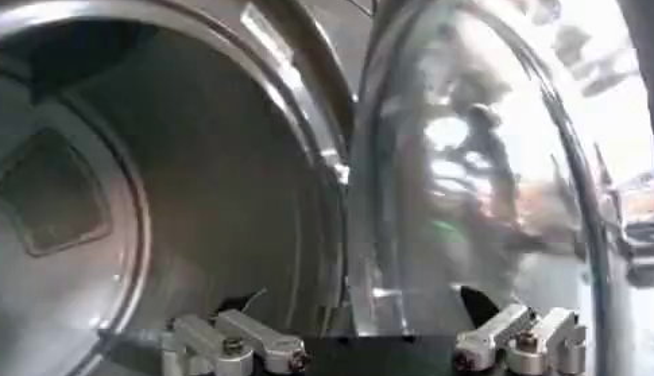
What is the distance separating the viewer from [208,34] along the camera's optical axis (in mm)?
414

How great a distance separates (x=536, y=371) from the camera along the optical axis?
0.138m

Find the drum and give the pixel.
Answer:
(51, 196)

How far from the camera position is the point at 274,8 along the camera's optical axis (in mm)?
462

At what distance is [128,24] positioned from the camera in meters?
0.370

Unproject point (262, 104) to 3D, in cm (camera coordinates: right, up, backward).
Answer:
(-6.9, 9.0, -48.9)

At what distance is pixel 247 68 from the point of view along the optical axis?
1.472ft

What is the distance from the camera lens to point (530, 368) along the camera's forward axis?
0.138 meters

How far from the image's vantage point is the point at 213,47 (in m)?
0.421

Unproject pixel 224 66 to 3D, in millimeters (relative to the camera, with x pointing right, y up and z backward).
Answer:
(-101, 120, -448)

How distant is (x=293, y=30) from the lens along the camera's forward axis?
1.575ft
